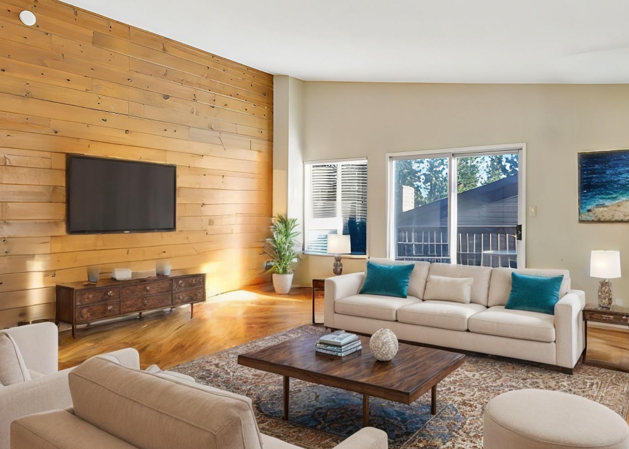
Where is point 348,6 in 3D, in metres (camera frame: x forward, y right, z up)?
(4.06, 0.29, 1.79)

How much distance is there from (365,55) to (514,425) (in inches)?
172

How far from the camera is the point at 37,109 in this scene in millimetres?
5012

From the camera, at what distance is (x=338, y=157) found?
749 centimetres

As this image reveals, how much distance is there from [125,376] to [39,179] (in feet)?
13.9

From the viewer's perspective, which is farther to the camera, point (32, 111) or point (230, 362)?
point (32, 111)

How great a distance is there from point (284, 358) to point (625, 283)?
3930 millimetres

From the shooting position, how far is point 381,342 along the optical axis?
10.0 feet

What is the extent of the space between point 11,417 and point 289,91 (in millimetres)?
6322

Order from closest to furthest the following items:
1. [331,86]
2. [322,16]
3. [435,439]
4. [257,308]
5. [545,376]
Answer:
[435,439]
[545,376]
[322,16]
[257,308]
[331,86]

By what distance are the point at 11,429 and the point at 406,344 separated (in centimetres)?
283

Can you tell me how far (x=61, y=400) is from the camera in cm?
204

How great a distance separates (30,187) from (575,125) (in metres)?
5.65

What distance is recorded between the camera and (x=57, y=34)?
16.9 feet

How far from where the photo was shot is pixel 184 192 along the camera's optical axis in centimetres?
644

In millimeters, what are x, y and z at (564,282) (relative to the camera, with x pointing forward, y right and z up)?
(4192, 2159, -497)

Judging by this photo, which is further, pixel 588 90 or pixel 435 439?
pixel 588 90

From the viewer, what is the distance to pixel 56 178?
5.18 meters

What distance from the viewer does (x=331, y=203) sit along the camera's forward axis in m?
7.68

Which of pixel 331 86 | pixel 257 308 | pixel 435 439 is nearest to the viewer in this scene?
pixel 435 439

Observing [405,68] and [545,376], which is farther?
[405,68]

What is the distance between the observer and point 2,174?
4765 millimetres

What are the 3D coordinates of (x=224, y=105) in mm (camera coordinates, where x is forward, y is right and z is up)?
(6951, -1219, 1645)
